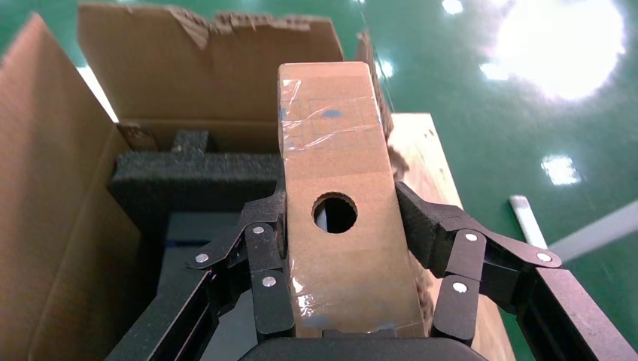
<question>Give the depth of the big box at (44,150) relative to the camera. Answer in centimeters. Number only.</question>
<answer>29.5</answer>
<question>How much distance separates the camera from the black foam at (195,177) in centimeters? Number only.</question>
<answer>38.2</answer>
<question>Is the point at (492,80) out past 400 cm from the camera?</question>
<answer>no</answer>
<question>Between the point at (328,164) and the point at (7,173), how much farther out is the latter in centimeters? Number only.</question>
<answer>10.4</answer>
<question>Estimate the camera's range to the point at (317,160). Answer in centimeters. Number only.</question>
<answer>15.1</answer>
<question>Work out how far the big box at (44,150) is from the black foam at (195,177). Answer in centimeters. Number only.</question>
<answer>13.8</answer>
<question>Going by depth from the camera, is the point at (448,135) the nearer one relative to the point at (88,104)?</question>
<answer>no</answer>
